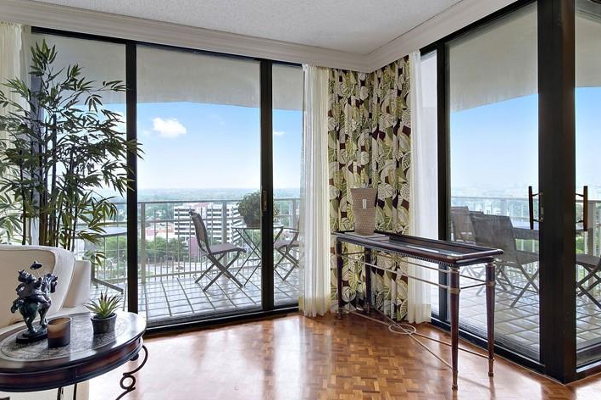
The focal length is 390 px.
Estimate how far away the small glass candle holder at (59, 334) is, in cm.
134.5
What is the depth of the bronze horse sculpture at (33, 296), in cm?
139.5
